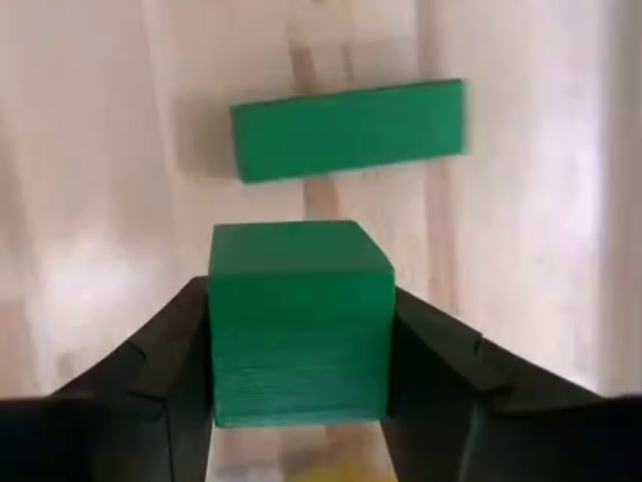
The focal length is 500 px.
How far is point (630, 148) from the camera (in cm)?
19.0
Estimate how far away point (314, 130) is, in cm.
15.4
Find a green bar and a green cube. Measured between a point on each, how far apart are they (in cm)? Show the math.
Green bar: at (347, 130), depth: about 15.6 cm
Green cube: at (300, 281), depth: about 8.1 cm
Offset in the image plane: about 4.3 cm
Depth offset = 15.6 - 8.1 = 7.5 cm
Straight-line distance = sqrt(offset in the image plane^2 + depth offset^2) = sqrt(4.3^2 + 7.5^2) = 8.6 cm
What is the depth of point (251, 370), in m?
0.083
